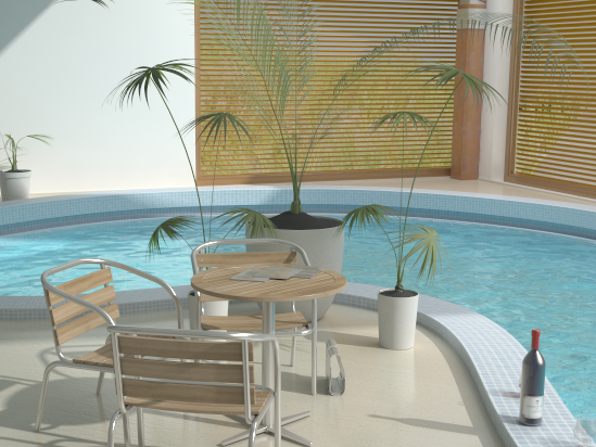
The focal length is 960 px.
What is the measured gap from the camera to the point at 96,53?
12.3 meters

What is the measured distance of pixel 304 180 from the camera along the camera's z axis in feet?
45.6

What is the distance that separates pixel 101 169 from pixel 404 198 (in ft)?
13.0

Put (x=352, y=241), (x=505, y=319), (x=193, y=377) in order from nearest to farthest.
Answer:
1. (x=193, y=377)
2. (x=505, y=319)
3. (x=352, y=241)

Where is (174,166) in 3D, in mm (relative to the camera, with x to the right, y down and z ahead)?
(-1666, -764, 12941)

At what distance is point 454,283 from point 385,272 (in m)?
0.72

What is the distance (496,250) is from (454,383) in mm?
5359

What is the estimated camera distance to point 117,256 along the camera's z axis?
9.71m

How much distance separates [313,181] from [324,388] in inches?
356

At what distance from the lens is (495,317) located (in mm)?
7532

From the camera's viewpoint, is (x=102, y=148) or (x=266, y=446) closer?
(x=266, y=446)

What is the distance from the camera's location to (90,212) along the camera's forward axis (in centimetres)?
1164

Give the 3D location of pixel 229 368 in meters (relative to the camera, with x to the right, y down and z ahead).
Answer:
(-0.25, 0.53, 3.51)

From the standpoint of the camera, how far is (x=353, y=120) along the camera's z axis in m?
20.1

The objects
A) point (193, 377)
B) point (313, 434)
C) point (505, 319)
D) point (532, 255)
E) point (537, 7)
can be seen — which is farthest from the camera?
point (537, 7)

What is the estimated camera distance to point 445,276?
8.99m

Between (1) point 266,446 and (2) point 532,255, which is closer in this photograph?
(1) point 266,446

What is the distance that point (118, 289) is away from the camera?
831cm

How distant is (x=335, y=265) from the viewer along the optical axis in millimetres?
6251

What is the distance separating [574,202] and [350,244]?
336cm

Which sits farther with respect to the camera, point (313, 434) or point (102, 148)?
point (102, 148)

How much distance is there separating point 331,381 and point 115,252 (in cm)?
527

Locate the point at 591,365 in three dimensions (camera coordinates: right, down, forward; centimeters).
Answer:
(192, 93, 635)
